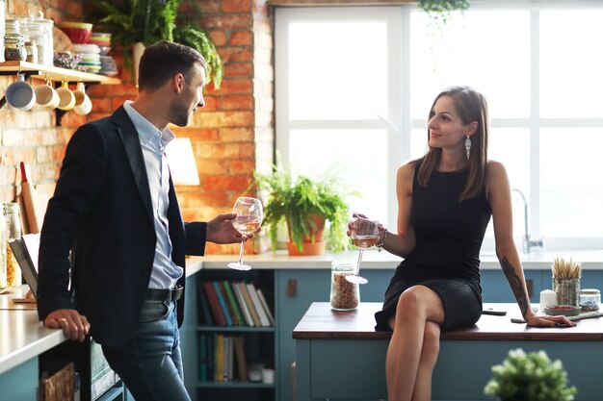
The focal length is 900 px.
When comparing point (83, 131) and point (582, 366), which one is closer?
point (83, 131)

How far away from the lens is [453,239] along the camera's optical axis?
3.27m

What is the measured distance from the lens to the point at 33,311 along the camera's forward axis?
2.77 m

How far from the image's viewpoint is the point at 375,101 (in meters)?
4.93

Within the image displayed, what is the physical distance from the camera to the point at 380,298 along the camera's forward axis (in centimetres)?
436

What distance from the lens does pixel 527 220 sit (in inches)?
181

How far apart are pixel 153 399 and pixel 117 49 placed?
2.51m

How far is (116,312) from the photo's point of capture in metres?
2.44

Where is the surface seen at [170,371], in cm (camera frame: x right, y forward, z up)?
(-37, 254, -48)

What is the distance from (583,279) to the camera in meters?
4.25

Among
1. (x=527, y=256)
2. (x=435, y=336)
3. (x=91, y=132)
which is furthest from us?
(x=527, y=256)

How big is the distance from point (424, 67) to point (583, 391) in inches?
94.7

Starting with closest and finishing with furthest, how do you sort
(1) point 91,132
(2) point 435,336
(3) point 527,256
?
(1) point 91,132 → (2) point 435,336 → (3) point 527,256

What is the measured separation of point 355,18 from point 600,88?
1.37 meters

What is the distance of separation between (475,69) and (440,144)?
1.71 meters

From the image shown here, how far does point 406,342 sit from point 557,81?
8.38 feet

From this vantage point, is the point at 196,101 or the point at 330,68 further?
the point at 330,68

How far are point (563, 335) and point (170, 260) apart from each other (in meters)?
1.27

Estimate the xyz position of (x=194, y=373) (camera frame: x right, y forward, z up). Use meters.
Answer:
(-0.52, 4.38, -0.84)

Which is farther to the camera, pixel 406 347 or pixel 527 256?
pixel 527 256

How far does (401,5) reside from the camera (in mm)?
4852

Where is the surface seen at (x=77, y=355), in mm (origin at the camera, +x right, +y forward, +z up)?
(-705, 2842, -488)

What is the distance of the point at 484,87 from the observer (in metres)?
4.91
